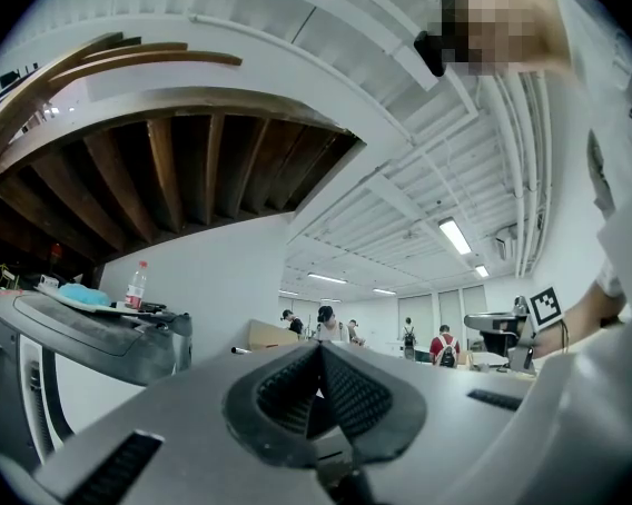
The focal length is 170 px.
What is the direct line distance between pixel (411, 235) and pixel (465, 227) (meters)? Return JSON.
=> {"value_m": 1.18}
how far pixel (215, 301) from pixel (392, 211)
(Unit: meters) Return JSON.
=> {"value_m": 2.35}
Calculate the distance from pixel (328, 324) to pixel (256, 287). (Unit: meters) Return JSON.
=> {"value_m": 0.93}
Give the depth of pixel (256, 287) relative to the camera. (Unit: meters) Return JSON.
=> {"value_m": 1.72}
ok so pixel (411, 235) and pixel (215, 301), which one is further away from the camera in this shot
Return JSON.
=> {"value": "pixel (411, 235)"}
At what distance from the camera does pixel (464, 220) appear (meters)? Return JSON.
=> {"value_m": 2.02}
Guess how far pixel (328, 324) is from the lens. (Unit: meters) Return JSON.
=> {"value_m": 1.87}
